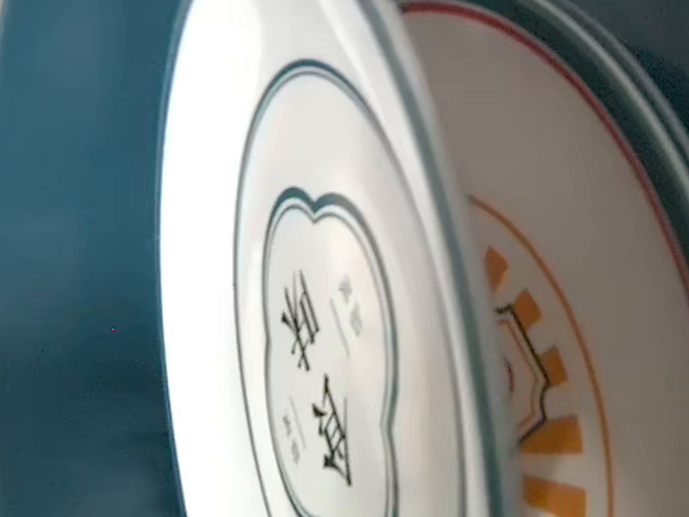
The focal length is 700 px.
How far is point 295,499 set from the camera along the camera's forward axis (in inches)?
6.62

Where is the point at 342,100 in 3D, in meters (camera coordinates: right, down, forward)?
(0.001, -0.025, 0.122)

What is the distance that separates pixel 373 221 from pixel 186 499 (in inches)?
5.14

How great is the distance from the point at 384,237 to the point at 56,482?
0.155 m

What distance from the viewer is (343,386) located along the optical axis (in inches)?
5.51

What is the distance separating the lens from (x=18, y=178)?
240 millimetres

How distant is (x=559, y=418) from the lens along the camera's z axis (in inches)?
4.36

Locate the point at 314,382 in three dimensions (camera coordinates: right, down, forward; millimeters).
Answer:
(-5, 25, 153)

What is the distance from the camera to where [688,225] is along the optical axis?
88 mm

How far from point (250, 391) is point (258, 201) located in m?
0.048

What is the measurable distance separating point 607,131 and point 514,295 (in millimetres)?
33

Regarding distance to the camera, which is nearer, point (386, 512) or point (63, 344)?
point (386, 512)

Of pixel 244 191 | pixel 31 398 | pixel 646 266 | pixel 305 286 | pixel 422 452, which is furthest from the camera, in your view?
pixel 31 398

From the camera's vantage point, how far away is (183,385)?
0.715ft

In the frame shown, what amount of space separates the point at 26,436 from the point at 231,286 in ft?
0.293

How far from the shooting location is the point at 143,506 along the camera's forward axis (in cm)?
23.0

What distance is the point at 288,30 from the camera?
0.136 meters

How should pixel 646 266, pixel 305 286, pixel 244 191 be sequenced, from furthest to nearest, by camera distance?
pixel 244 191 > pixel 305 286 > pixel 646 266

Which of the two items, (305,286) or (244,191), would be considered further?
(244,191)

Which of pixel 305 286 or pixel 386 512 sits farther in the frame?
pixel 305 286

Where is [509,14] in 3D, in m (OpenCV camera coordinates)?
(0.027, -0.037, 0.110)

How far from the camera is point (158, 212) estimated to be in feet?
0.709

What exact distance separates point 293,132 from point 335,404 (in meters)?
0.051
